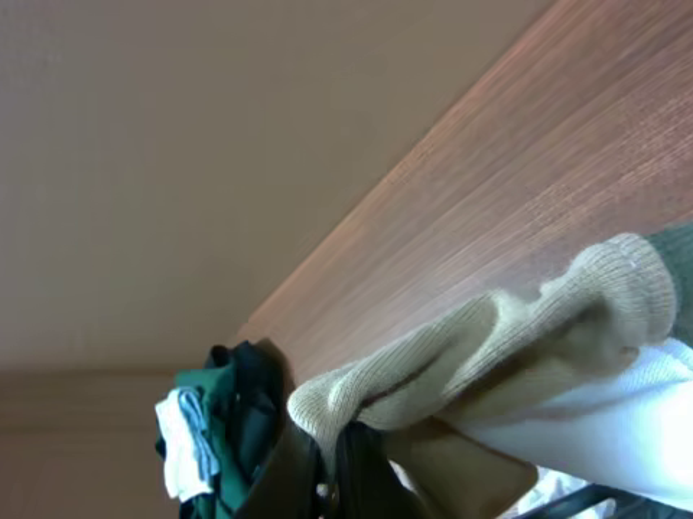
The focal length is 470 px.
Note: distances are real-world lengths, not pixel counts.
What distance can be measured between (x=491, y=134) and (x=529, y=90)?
1.82 inches

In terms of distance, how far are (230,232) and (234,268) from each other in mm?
95

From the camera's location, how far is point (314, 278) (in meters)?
0.646

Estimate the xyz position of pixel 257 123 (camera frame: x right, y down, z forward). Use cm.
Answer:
(-8.3, -12.7, 43.4)

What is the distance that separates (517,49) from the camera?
1.318 ft

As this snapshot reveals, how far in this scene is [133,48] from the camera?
34.5cm

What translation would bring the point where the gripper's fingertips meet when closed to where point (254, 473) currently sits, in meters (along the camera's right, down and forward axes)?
(-0.119, 0.250, 0.522)

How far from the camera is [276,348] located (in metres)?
0.714

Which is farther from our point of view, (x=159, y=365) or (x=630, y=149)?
(x=159, y=365)

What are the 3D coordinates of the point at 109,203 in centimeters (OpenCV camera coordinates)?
(-25.5, -6.0, 49.5)

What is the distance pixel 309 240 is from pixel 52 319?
1.376 feet

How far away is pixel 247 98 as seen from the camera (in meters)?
0.407

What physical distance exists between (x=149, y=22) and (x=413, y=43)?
0.206 metres

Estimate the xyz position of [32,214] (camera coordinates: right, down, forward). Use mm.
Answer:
(-335, -48, 487)

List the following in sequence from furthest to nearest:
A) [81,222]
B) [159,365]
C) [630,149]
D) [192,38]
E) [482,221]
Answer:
[159,365], [81,222], [482,221], [192,38], [630,149]

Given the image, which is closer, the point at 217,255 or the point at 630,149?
the point at 630,149

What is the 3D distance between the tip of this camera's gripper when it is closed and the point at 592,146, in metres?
0.321

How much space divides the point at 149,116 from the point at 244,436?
421 millimetres

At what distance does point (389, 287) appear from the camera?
508 millimetres

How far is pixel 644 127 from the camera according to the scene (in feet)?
1.013

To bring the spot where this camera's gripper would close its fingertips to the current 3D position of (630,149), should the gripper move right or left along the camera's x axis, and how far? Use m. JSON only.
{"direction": "right", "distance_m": 0.191}

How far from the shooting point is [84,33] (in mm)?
329

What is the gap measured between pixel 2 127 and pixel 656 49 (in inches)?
19.81

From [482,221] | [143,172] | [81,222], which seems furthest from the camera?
[81,222]

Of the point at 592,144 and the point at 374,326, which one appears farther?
the point at 374,326

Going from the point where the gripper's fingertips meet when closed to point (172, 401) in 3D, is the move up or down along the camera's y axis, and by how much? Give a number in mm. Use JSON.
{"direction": "down", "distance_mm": 163}

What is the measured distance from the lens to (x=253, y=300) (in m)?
0.761
